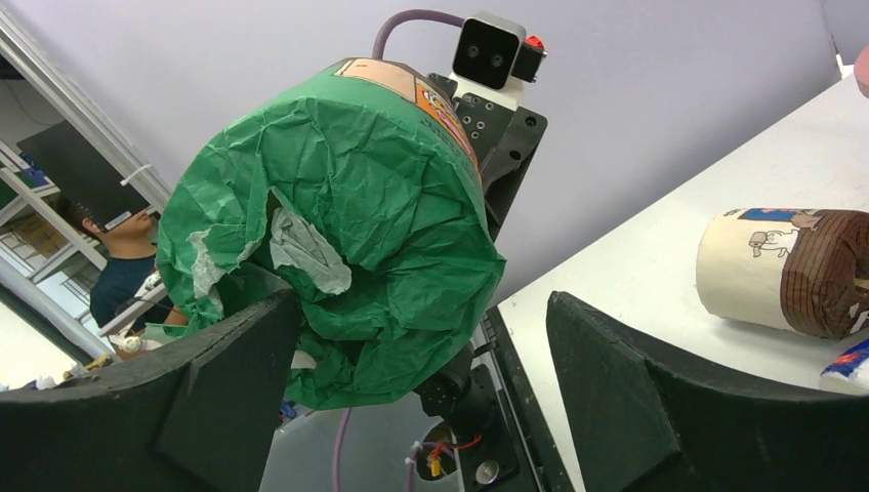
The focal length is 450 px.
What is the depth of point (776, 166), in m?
0.631
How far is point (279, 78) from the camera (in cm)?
67.8
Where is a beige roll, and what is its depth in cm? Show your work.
Pixel: (780, 255)
Edge pixels: (781, 328), (785, 209)
Size in pixels = √((785 - 781)² + (328 - 209)²) = 119 px
Real size ≈ 11.1 cm
Depth = focal length · real size / size in pixels = 450 · 11.1 / 119 = 42.0 cm
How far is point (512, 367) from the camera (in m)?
0.640
